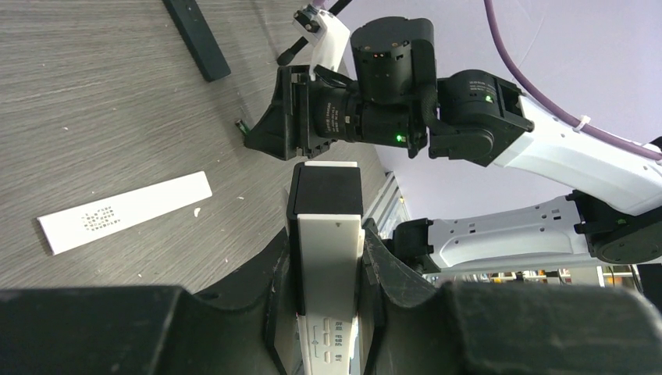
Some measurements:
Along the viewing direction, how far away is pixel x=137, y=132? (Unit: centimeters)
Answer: Roughly 31.0 centimeters.
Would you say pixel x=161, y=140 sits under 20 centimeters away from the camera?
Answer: nope
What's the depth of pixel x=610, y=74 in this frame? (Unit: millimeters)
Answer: Roughly 603 millimeters from the viewpoint.
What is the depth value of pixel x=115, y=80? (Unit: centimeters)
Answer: Roughly 30.1 centimeters from the viewpoint.
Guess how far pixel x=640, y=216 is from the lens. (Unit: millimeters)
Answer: Pixel x=640, y=216 sits about 354 millimeters away.
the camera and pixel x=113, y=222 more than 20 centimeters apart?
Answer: yep
